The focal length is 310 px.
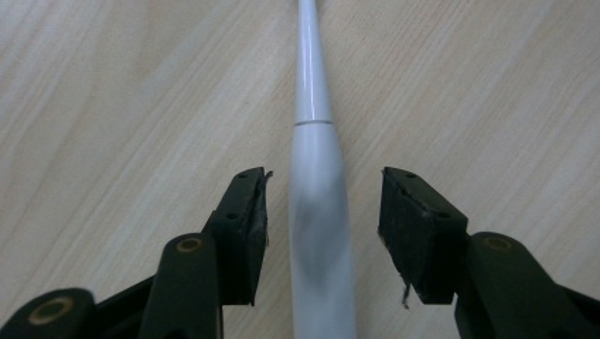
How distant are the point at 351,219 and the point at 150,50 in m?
0.119

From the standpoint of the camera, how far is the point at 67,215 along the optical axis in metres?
0.138

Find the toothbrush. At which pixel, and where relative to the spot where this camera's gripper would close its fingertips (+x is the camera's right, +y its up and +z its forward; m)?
[319,212], offset (-0.004, -0.006, -0.020)

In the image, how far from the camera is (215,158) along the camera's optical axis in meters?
0.138

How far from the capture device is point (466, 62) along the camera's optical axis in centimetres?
13.7

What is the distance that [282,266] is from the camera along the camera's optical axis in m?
0.137

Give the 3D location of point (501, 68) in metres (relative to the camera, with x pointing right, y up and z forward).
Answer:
(0.090, 0.046, 0.137)

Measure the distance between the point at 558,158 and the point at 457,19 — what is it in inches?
3.04

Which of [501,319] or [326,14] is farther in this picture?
[326,14]

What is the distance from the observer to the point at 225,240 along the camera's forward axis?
0.230 ft

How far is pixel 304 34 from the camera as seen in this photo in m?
0.131

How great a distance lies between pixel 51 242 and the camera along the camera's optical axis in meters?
0.138

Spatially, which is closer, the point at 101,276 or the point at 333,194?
the point at 333,194

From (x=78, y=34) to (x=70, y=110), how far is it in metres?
0.035

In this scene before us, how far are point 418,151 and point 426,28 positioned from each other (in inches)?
2.19

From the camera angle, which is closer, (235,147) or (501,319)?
(501,319)

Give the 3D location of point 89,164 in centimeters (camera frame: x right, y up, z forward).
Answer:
(-9.5, 0.2, 13.8)

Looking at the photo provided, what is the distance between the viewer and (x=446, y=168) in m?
0.137
